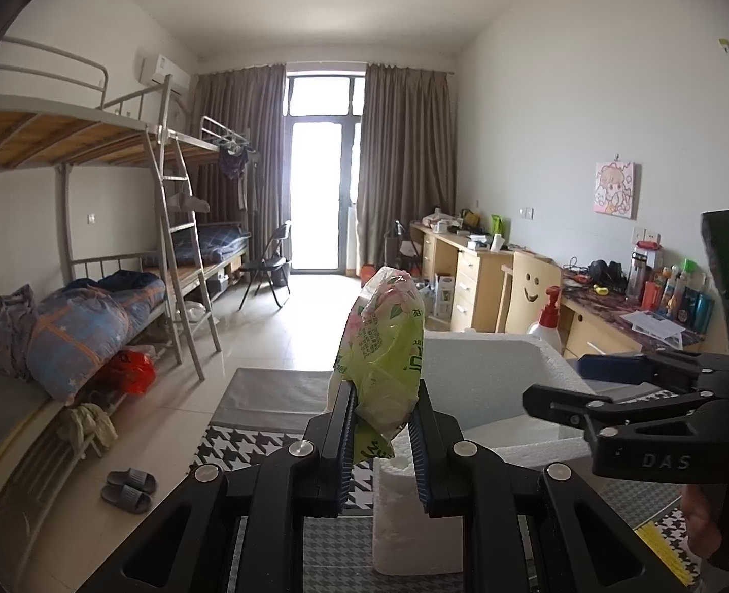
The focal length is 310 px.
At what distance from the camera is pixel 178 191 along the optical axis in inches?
63.50

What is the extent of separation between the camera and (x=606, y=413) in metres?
0.098

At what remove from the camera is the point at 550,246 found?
1.822 metres

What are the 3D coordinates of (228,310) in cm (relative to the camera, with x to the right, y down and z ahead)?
(-125.1, 12.4, 268.4)

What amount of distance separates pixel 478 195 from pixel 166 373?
10.304ft

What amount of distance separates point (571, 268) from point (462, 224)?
1.548 metres

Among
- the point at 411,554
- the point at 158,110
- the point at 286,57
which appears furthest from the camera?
the point at 286,57

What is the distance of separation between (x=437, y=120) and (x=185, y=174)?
9.778 feet

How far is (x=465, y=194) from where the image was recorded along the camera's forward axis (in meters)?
3.305

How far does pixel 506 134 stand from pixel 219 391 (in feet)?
9.536

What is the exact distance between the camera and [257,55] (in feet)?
9.459

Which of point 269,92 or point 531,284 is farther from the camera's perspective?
point 269,92

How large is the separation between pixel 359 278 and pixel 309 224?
922mm

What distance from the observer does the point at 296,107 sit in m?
3.320

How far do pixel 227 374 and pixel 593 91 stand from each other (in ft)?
9.207

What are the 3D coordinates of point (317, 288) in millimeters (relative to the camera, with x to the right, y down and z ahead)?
(-515, -87, 3432)

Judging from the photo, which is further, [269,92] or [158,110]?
[269,92]

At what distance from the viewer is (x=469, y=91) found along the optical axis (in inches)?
114.04

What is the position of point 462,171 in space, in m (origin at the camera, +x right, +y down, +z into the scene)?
(1.132, -1.482, 3.345)

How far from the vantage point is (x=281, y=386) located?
0.471m

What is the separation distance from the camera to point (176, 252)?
100.13 inches

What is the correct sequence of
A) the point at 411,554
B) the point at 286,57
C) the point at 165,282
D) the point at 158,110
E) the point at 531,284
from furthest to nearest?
the point at 286,57, the point at 158,110, the point at 165,282, the point at 531,284, the point at 411,554

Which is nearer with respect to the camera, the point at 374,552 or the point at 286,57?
the point at 374,552
